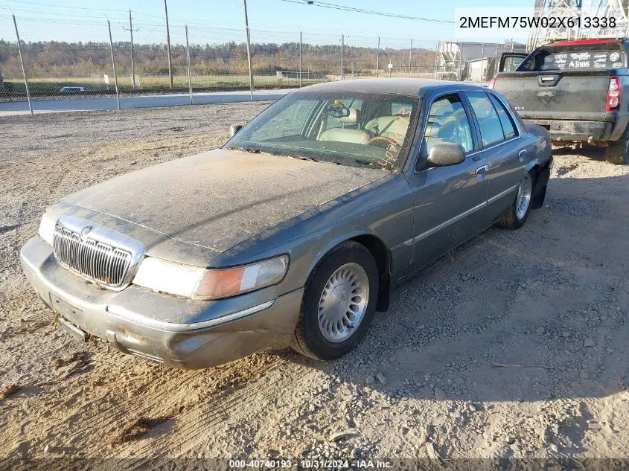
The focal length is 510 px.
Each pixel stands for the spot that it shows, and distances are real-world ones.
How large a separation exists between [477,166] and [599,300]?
1.39 m

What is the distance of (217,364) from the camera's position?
100 inches

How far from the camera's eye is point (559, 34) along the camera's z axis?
2695cm

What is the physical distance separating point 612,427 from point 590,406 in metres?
0.17

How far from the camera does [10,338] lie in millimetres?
3309

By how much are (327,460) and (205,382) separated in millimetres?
923

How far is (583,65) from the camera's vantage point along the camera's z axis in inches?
362

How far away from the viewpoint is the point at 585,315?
3.68 metres

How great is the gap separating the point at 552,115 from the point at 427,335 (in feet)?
20.0

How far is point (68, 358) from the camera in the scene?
3.13m

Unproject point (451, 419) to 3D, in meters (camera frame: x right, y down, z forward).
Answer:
(0.71, 0.95, 2.64)

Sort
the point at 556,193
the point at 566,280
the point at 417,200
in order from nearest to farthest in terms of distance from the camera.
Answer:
1. the point at 417,200
2. the point at 566,280
3. the point at 556,193

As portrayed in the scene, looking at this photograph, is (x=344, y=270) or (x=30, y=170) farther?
(x=30, y=170)

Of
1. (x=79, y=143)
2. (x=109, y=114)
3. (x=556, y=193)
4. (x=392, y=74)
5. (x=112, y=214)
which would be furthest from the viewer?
(x=392, y=74)

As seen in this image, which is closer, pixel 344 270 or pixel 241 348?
pixel 241 348

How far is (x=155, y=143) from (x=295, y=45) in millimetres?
19208

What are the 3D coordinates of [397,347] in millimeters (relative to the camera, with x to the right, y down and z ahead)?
(532, 723, 3271)

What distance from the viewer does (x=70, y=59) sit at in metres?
23.2

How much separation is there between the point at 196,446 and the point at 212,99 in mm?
21085

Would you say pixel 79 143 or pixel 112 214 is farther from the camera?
pixel 79 143

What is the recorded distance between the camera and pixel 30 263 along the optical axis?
3018 mm

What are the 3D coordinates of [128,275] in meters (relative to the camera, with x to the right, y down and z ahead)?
(-0.93, 0.20, 2.53)

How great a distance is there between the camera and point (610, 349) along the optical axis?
326cm
